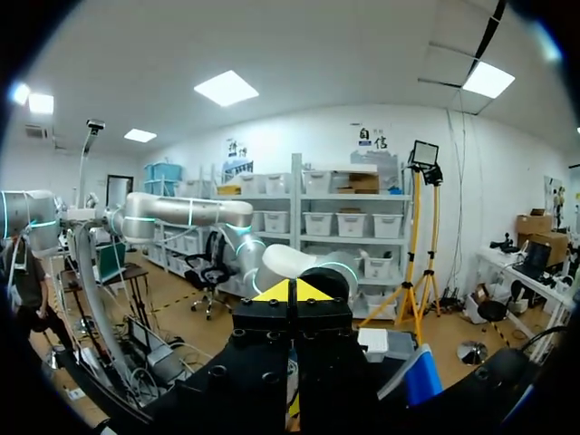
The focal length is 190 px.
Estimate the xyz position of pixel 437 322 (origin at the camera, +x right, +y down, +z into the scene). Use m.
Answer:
(1.576, 1.215, 1.385)

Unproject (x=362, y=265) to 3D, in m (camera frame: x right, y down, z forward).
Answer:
(0.701, 0.551, 1.800)

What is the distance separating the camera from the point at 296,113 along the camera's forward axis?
246.8 centimetres

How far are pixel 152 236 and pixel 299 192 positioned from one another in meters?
1.53

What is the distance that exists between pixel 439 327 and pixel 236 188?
2861mm

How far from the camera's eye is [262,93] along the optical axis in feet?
6.70

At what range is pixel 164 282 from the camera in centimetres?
244.9

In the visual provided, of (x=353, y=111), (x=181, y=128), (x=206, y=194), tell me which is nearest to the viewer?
(x=353, y=111)

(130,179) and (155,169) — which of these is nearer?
(155,169)

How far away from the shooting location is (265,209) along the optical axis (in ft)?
8.22

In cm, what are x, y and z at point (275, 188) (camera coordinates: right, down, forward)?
(-20.5, -25.8, 207.7)

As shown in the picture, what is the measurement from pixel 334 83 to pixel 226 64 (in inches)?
47.40

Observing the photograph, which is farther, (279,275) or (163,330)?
(163,330)

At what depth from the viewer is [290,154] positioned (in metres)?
2.51

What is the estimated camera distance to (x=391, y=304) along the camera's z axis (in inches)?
64.63

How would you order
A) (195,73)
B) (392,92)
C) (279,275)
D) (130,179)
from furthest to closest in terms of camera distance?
(130,179) > (392,92) > (195,73) > (279,275)

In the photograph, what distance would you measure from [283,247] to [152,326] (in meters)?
2.07

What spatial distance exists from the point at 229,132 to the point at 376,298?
10.482 ft

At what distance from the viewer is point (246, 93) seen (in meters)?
1.96

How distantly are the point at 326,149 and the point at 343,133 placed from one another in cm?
30.9

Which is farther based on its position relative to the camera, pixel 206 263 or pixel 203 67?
pixel 206 263

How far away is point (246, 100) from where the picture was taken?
2182mm

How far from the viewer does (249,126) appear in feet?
9.03
